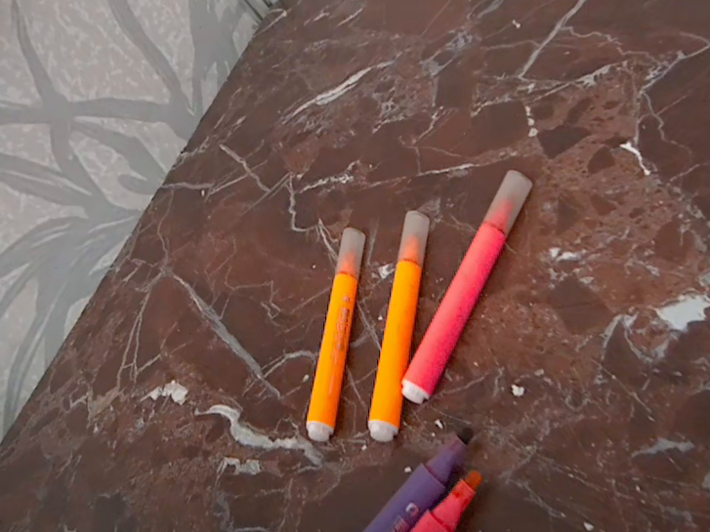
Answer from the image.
- Say which is more distant from the camera: the spot at (334,122) or the purple pen at (396,519). Reply in plain English.
- Of the spot at (334,122) and the purple pen at (396,519), the more remote from the camera is the spot at (334,122).
- Say which is more distant from the camera: the spot at (42,426) or the spot at (697,158). Reply in plain English.
- Of the spot at (42,426) and the spot at (697,158), the more remote from the camera is the spot at (42,426).
- Say which is more distant from the camera: the spot at (380,307) or the spot at (159,159). Reply in plain English.
- Of the spot at (380,307) and the spot at (159,159), the more remote from the camera is the spot at (159,159).
- Say which is more distant from the camera: the spot at (345,437) or the spot at (492,123). Reply in plain English.
- Of the spot at (345,437) and the spot at (492,123), the more remote from the camera is the spot at (492,123).
- How far would I have to move to get from the spot at (334,122) to the purple pen at (396,519) in a straight line? Reply in plain English.
- The actual distance between the spot at (334,122) and the purple pen at (396,519) is close to 334 millimetres.
